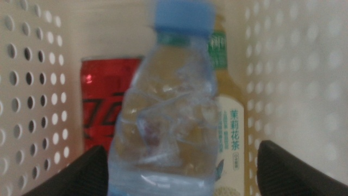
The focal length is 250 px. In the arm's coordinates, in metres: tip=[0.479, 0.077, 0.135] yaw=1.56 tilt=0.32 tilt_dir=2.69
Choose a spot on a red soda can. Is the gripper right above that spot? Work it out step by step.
Red soda can: at (104, 103)
Where the gripper would land: (168, 135)
Offset right in the image ≈ -0.048 m
Offset up in the image ≈ 0.022 m
Image right, in the arm's axes = (cos(yaw), sin(yaw)) = (cos(1.56), sin(1.56)) = (0.011, 1.000)
Image up, in the arm's axes = (-sin(yaw), cos(yaw)) = (-1.000, 0.011)
Move = offset right × image right + offset up × image up = -0.048 × (0.011, 1.000) + 0.022 × (-1.000, 0.011) = (-0.023, -0.048) m
New position = tip + move = (0.479, 0.077) + (-0.023, -0.048) = (0.456, 0.029) m
Distance to move = √((-0.023)² + (-0.048)²) = 0.053 m
Lined up (within 0.02 m)? 0.053 ≥ 0.02, so no
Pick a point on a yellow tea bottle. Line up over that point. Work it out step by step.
Yellow tea bottle: at (231, 125)
Where the gripper would land: (168, 135)
Offset right in the image ≈ 0.058 m
Offset up in the image ≈ -0.001 m
Image right, in the arm's axes = (cos(yaw), sin(yaw)) = (cos(1.56), sin(1.56)) = (0.011, 1.000)
Image up, in the arm's axes = (-sin(yaw), cos(yaw)) = (-1.000, 0.011)
Move = offset right × image right + offset up × image up = 0.058 × (0.011, 1.000) + (-0.001) × (-1.000, 0.011) = (0.002, 0.058) m
New position = tip + move = (0.479, 0.077) + (0.002, 0.058) = (0.481, 0.135) m
Distance to move = √(0.002² + 0.058²) = 0.058 m
Already lined up (within 0.02 m)? 0.058 ≥ 0.02, so no
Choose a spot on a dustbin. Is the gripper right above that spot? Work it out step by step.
Dustbin: at (32, 81)
Where the gripper would land: (168, 135)
Offset right in the image ≈ -0.095 m
Offset up in the image ≈ 0.042 m
Image right, in the arm's axes = (cos(yaw), sin(yaw)) = (cos(1.56), sin(1.56)) = (0.011, 1.000)
Image up, in the arm's axes = (-sin(yaw), cos(yaw)) = (-1.000, 0.011)
Move = offset right × image right + offset up × image up = -0.095 × (0.011, 1.000) + 0.042 × (-1.000, 0.011) = (-0.043, -0.095) m
New position = tip + move = (0.479, 0.077) + (-0.043, -0.095) = (0.436, -0.018) m
Distance to move = √((-0.043)² + (-0.095)²) = 0.104 m
Lined up (within 0.02 m)? 0.104 ≥ 0.02, so no
